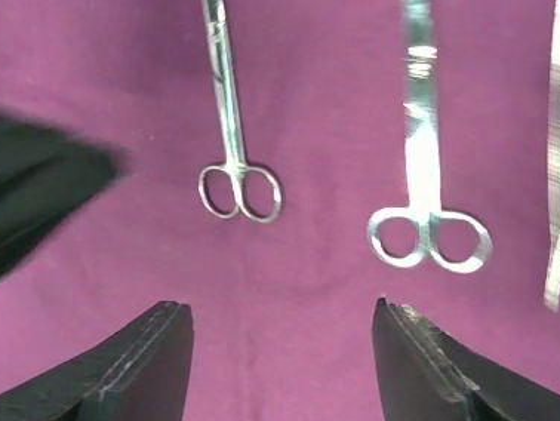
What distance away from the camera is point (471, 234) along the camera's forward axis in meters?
0.248

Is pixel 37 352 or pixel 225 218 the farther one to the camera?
pixel 37 352

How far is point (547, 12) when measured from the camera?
20.7 cm

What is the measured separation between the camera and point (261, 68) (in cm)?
26.6

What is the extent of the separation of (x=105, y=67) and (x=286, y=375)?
19.4 cm

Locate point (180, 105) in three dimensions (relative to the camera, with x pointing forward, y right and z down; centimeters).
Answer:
(29.4, -5.0, -5.2)

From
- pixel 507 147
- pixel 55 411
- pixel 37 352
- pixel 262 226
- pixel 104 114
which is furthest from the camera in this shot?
pixel 37 352

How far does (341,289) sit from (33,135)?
15.8 centimetres

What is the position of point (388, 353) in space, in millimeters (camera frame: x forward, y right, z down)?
(130, 24, 32)

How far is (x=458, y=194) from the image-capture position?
24.5cm

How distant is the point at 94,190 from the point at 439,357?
169 mm

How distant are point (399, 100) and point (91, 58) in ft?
0.544

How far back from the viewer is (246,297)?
31.8 cm

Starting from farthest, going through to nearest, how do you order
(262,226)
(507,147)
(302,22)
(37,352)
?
1. (37,352)
2. (262,226)
3. (302,22)
4. (507,147)

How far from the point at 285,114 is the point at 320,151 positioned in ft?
0.077

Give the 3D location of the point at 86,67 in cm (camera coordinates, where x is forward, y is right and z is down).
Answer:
(31.3, -10.3, -7.6)

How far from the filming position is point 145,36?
0.947ft

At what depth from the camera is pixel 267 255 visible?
30.2cm

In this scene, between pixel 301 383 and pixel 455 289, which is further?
pixel 301 383

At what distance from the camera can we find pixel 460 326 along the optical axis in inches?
10.49

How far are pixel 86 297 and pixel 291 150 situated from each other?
19.0 centimetres

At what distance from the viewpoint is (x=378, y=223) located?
26.6cm

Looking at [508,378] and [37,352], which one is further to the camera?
[37,352]
